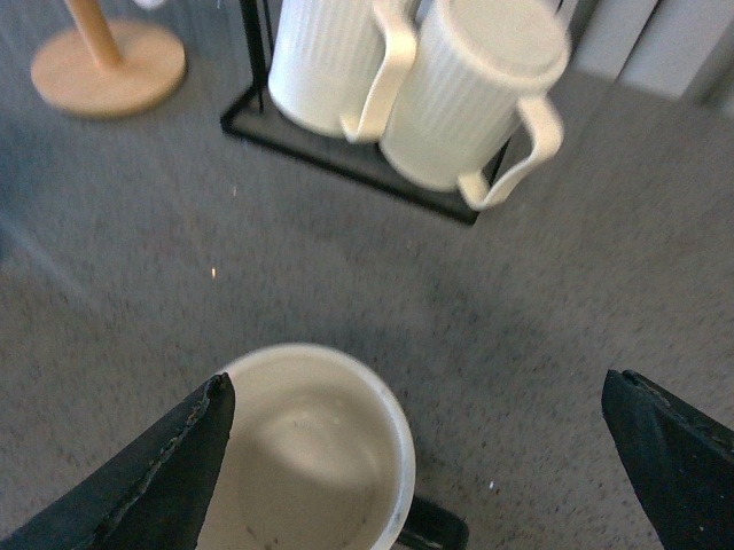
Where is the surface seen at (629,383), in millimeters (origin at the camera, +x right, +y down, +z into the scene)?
(52, 21, 91)

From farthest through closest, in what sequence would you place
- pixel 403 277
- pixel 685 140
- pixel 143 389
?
pixel 685 140
pixel 403 277
pixel 143 389

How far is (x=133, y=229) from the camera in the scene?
328 mm

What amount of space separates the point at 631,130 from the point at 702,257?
0.139m

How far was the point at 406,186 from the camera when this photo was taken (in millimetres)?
350

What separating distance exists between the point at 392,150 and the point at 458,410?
0.543ft

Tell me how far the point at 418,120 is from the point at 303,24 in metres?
0.084

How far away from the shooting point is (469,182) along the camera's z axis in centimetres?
28.6

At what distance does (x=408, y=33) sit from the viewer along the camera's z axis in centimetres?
23.5

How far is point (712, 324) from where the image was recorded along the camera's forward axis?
12.18 inches

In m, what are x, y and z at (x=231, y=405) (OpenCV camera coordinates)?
(-0.030, 0.027, 0.098)

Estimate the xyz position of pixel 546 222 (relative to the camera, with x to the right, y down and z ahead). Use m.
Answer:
(0.137, -0.044, 0.349)

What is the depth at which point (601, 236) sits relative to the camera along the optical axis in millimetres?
344

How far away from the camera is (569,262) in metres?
0.330

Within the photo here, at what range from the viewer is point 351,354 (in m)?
0.287

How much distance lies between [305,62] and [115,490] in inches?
10.20

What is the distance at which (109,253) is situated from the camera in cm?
31.7

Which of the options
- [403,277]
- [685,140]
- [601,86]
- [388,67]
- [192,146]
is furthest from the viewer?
[601,86]

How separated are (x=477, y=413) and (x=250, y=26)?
32.5cm

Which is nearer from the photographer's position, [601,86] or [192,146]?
[192,146]

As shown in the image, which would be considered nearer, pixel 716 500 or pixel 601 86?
pixel 716 500

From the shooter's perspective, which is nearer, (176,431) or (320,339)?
(176,431)

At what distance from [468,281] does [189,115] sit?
0.278 m
